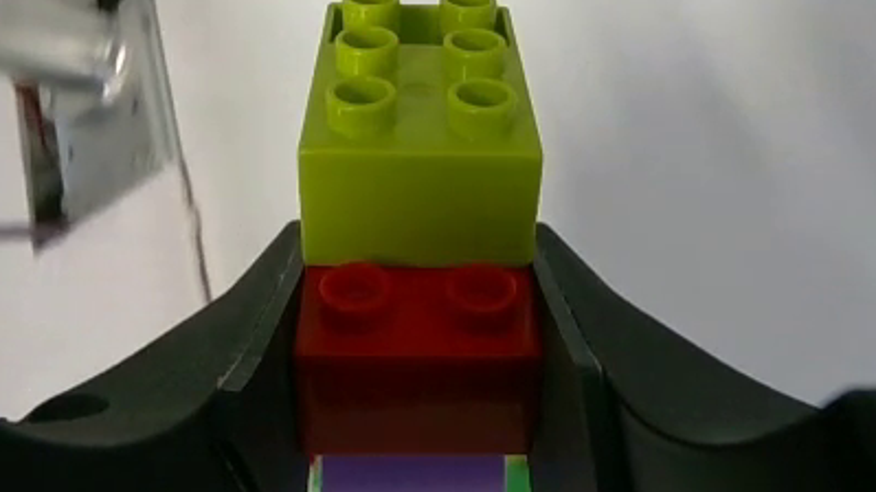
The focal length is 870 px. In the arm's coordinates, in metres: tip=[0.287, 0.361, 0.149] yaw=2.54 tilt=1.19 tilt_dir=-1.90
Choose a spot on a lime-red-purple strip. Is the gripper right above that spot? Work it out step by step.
Lime-red-purple strip: pixel (420, 132)
Spot straight below the gripper: (707, 287)
Offset right in the image ≈ 0.021 m, after correcting for the viewing angle (in raw pixels, the point is left of the landing spot)
Offset up in the image ≈ 0.012 m
Image right, in the arm's axes = (cos(yaw), sin(yaw)) = (cos(2.54), sin(2.54)) = (-0.824, 0.566)
Image up, in the arm's axes = (-sin(yaw), cos(yaw)) = (-0.566, -0.824)
Move = offset right × image right + offset up × image up = 0.021 × (-0.824, 0.566) + 0.012 × (-0.566, -0.824) = (-0.024, 0.002) m
New position = tip + move = (0.287, 0.361) + (-0.024, 0.002) = (0.263, 0.363) m
Length of the move = √((-0.024)² + 0.002²) = 0.024 m
Lined up (within 0.02 m)? 0.024 ≥ 0.02, so no
